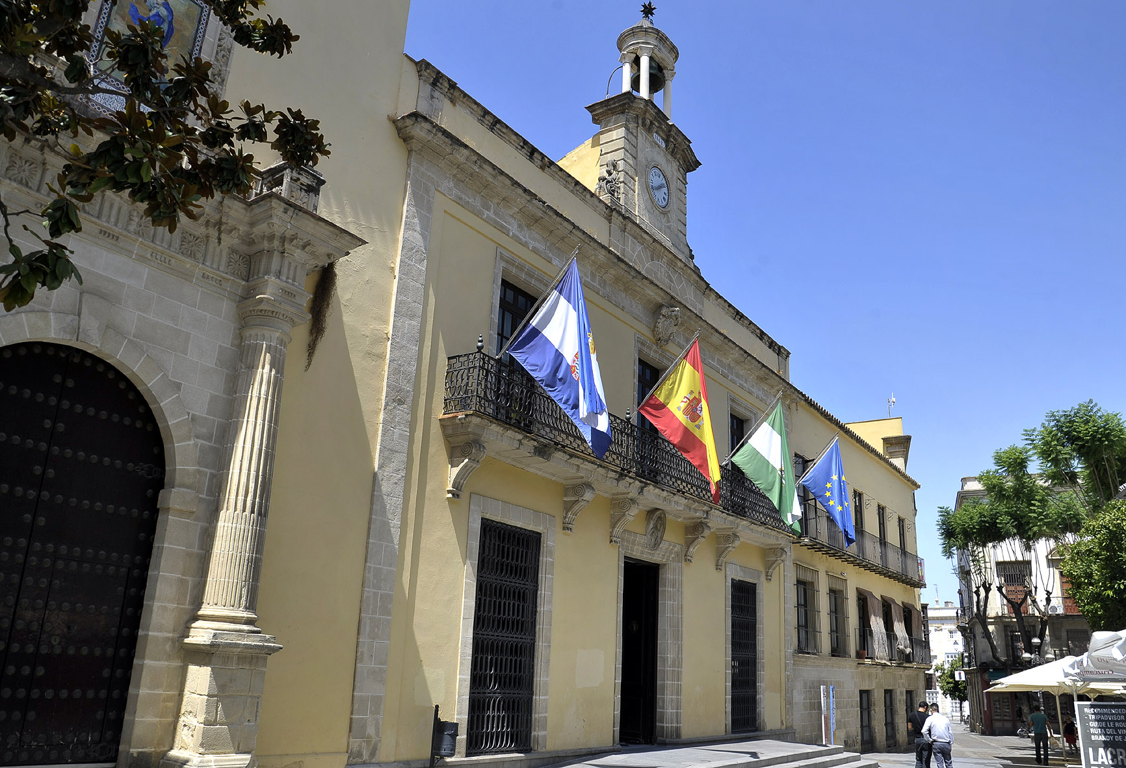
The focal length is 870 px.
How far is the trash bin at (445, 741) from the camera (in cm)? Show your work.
Opposite edges: (446, 720), (442, 758)
Physical size: about 38.9 cm
Apparent size = sqrt((446 - 442)^2 + (758 - 720)^2) = 38 px
Depth = focal length * physical size / apparent size = 870 * 38.9 / 38 = 890.6 cm
